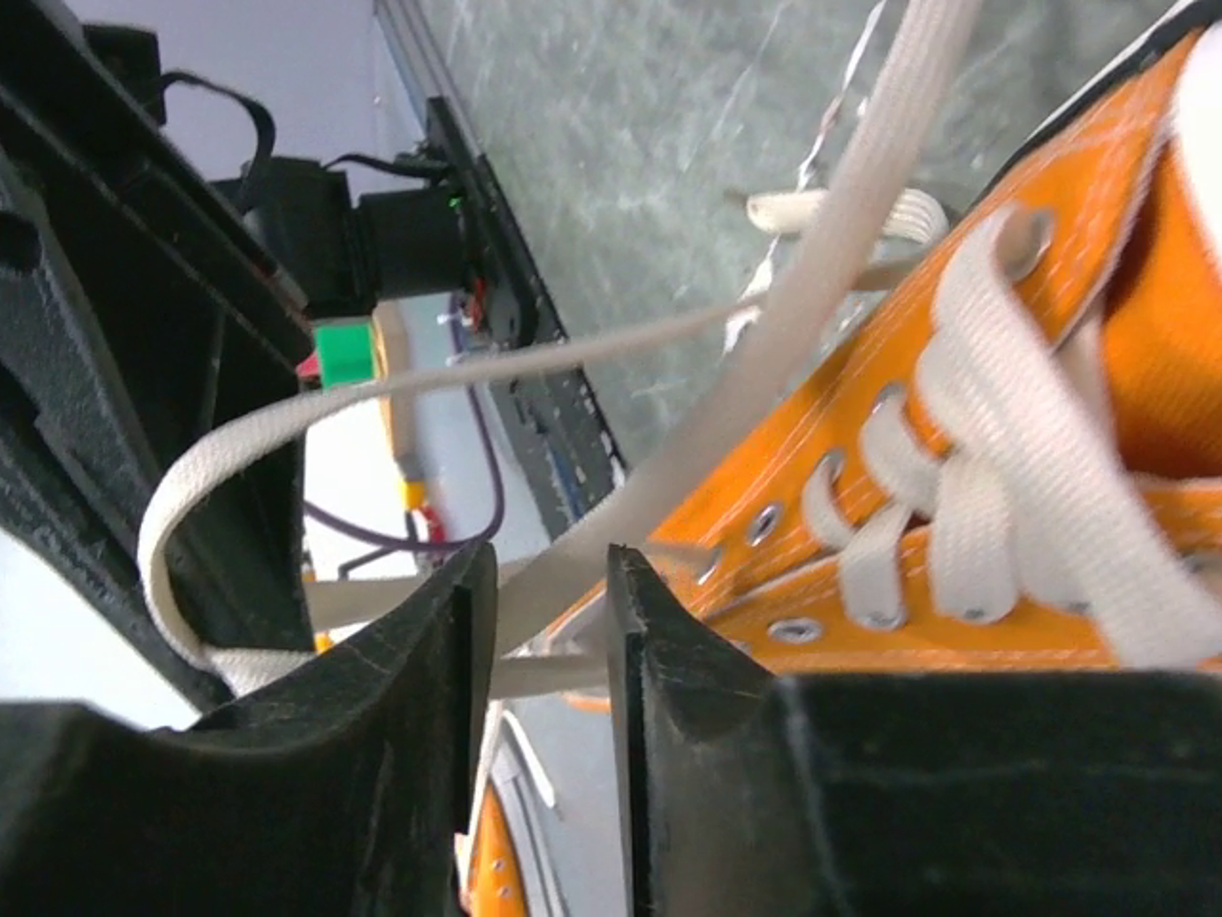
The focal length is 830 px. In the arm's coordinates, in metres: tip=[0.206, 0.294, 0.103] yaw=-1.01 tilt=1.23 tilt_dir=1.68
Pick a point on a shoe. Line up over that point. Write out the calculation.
Shoe: pixel (1135, 440)
Spot straight below the gripper: (726, 521)
Offset right in the picture ≈ 0.064 m
Offset up in the picture ≈ 0.041 m
Picture right, in the arm's axes = (cos(yaw), sin(yaw)) = (cos(-1.01), sin(-1.01)) = (0.532, -0.847)
Picture up, in the arm's axes = (-sin(yaw), cos(yaw)) = (0.847, 0.532)
Move = offset right × picture right + offset up × picture up = 0.064 × (0.532, -0.847) + 0.041 × (0.847, 0.532) = (0.069, -0.032) m
New position = tip + move = (0.206, 0.294) + (0.069, -0.032) = (0.275, 0.262) m
Length of the move = √(0.069² + (-0.032)²) = 0.076 m
Lined up to begin with (within 0.02 m)? 0.076 ≥ 0.02, so no
